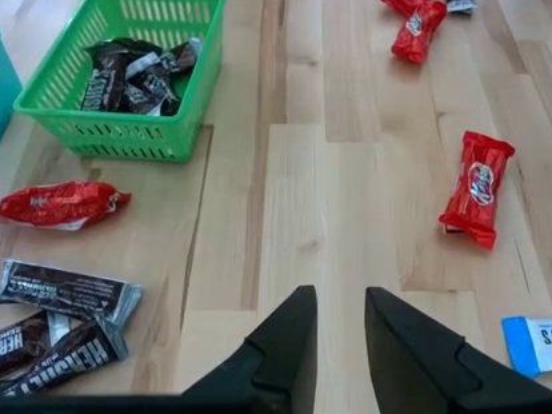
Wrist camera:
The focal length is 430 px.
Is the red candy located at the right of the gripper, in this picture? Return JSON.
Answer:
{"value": false}
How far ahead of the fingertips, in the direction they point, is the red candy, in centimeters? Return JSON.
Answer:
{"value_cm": 17.2}
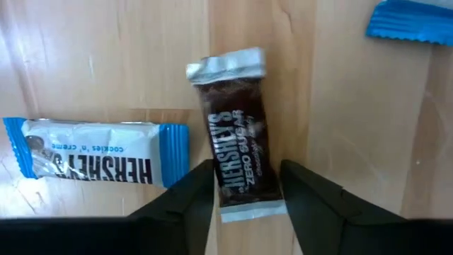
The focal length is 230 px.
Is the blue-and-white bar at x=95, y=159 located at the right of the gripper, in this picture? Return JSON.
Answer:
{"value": false}
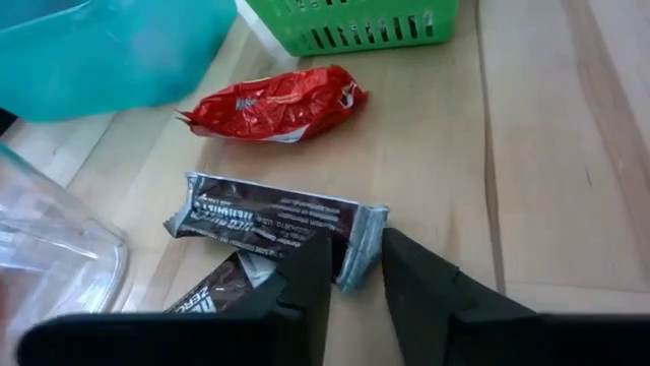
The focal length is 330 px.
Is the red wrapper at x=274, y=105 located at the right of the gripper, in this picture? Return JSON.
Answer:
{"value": false}
